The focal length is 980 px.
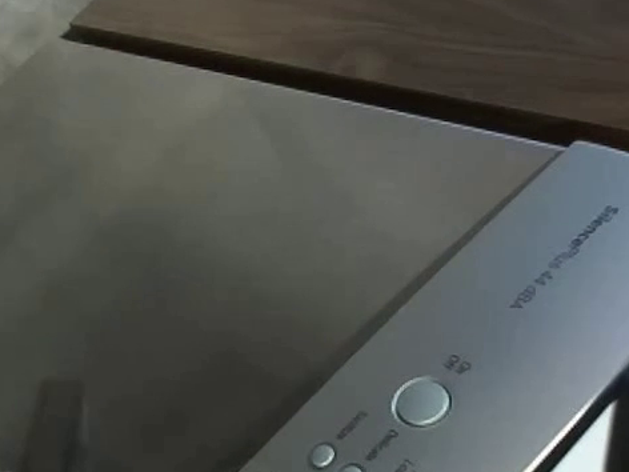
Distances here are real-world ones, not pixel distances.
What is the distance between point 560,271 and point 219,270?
18.5 cm

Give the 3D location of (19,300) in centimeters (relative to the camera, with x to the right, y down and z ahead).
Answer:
(-18.5, 4.0, 59.5)

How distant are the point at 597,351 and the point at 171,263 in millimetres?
249

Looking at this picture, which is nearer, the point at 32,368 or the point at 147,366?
the point at 147,366

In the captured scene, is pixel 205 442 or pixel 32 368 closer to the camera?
pixel 205 442

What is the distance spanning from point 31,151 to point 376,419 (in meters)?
0.441

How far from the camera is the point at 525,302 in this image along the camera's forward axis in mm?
401

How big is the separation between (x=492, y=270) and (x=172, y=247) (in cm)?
20.3

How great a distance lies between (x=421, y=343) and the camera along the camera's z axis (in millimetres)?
406

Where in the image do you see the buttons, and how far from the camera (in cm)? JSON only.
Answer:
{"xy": [423, 402], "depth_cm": 38.5}

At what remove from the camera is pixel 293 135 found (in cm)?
57.2

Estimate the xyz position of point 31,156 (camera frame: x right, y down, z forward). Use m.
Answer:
(-0.215, -0.061, 0.723)

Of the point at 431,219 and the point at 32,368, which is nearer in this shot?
the point at 431,219

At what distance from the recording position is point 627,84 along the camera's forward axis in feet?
1.558

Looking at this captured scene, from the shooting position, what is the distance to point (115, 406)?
0.481 meters

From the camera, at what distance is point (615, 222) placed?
413 mm

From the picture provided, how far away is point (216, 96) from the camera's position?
0.653m

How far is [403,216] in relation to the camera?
47.8 centimetres
